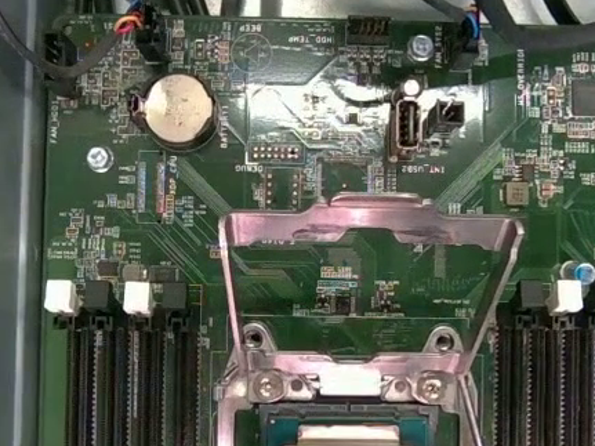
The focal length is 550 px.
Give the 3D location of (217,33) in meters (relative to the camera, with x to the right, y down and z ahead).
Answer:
(-0.024, -0.056, 0.169)

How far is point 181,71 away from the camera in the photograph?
16.8 cm

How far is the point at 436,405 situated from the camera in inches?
5.98

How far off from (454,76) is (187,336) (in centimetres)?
11.1

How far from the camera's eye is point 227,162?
0.165 m

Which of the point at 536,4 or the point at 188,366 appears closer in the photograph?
the point at 188,366

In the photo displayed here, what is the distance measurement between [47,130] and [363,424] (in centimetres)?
12.6

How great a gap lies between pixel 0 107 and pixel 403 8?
0.405ft

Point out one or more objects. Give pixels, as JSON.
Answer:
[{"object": "raised metal load plate", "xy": [365, 227]}]

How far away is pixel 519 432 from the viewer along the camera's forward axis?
0.500 feet

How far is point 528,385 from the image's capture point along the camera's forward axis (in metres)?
0.154

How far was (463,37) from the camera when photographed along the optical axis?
15.4 centimetres

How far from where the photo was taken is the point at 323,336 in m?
0.159

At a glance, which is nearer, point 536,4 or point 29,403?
point 29,403

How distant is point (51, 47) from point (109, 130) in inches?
1.06

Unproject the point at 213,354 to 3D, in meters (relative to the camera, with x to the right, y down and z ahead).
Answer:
(-0.024, 0.038, 0.158)

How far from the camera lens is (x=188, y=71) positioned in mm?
168
